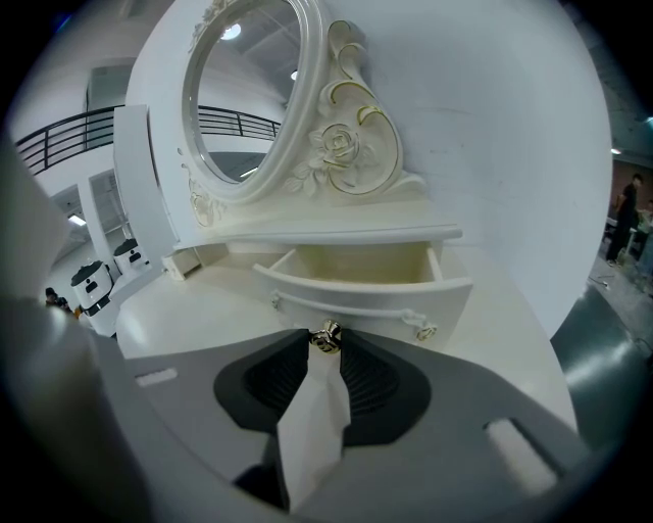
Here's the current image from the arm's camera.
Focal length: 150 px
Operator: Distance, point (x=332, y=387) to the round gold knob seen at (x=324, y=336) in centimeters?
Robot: about 4.8cm
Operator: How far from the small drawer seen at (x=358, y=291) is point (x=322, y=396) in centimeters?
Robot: about 8.9cm
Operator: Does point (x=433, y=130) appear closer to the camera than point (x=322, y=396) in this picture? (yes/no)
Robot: no
